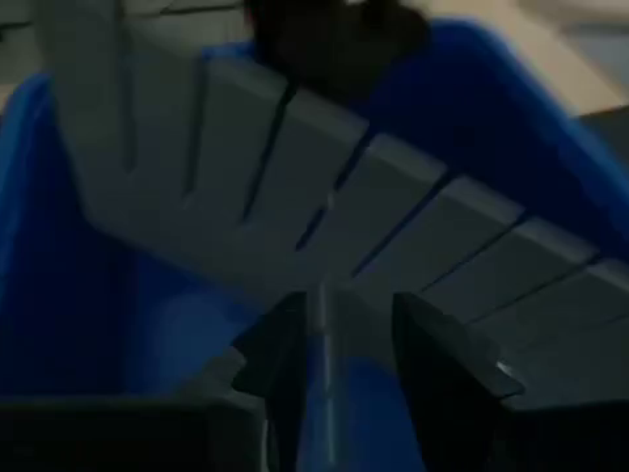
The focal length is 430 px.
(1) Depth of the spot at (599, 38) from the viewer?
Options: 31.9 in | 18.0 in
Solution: 31.9 in
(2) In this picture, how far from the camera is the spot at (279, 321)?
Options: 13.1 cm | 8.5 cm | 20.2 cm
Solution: 8.5 cm
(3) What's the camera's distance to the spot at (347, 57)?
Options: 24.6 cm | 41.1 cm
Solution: 24.6 cm
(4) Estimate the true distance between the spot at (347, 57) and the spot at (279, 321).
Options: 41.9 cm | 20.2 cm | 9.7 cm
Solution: 20.2 cm
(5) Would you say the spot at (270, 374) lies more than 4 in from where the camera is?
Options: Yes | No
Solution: No
